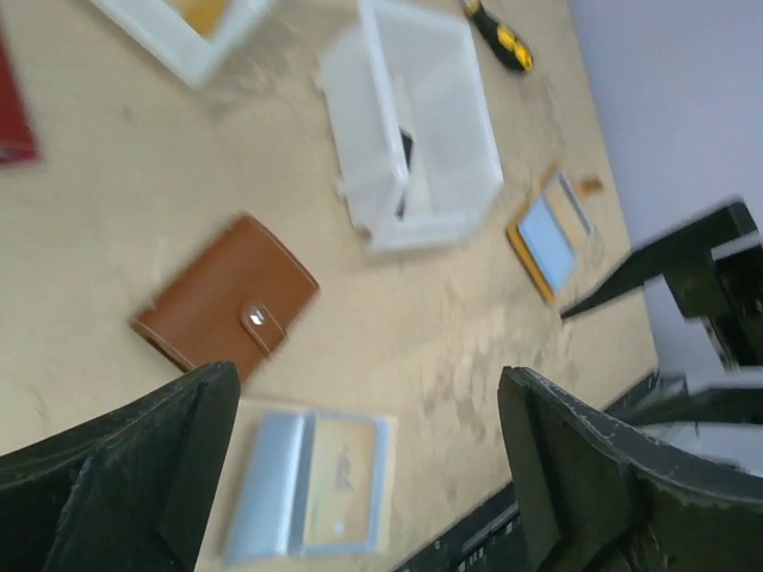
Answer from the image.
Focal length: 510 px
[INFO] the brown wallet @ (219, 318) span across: 105 millimeters.
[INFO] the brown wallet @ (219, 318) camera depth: 325 millimeters.
